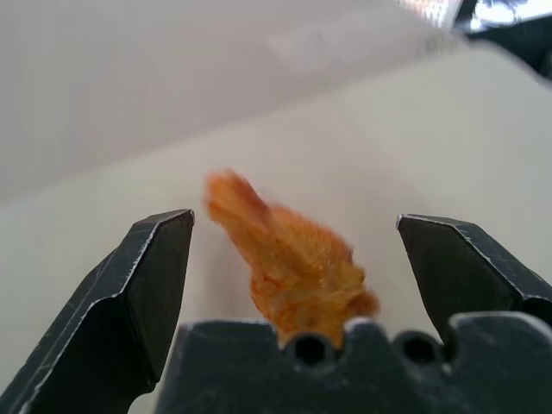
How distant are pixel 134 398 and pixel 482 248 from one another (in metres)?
0.075

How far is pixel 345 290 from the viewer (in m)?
0.106

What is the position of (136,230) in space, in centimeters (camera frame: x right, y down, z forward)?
(-3.0, 0.5, 7.3)

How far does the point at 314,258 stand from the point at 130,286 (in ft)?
0.191

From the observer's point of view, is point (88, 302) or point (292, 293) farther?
point (292, 293)

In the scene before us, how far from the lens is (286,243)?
0.104m

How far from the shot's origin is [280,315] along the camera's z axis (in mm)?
103

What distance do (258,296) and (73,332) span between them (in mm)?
63

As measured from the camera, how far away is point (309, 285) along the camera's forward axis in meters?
0.104

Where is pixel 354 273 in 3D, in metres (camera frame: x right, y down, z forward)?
(0.026, 0.022, 0.110)

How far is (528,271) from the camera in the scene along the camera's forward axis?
0.063 metres

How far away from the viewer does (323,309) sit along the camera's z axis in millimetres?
101

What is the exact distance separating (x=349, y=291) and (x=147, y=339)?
64mm

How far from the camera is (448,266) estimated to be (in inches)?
3.09

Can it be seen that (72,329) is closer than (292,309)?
Yes

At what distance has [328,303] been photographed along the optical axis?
102 mm

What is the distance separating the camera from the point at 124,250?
0.067m

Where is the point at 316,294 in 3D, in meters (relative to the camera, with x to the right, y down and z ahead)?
(0.013, 0.027, 0.103)

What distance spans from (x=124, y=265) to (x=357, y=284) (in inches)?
2.87

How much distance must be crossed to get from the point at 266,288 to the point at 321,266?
19 millimetres

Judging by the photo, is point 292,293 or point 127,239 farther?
point 292,293
